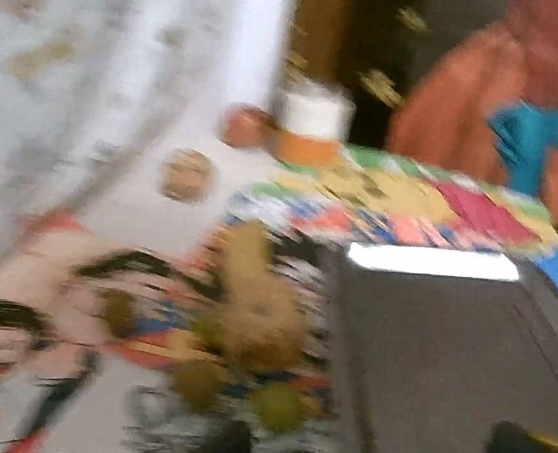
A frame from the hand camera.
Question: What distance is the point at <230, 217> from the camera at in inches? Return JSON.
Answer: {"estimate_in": 18.3}

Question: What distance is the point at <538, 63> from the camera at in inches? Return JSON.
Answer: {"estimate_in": 29.2}

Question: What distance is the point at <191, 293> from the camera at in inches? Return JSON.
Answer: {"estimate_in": 13.3}

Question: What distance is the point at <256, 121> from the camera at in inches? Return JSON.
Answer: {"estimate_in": 25.4}

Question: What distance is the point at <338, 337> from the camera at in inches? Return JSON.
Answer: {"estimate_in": 11.6}

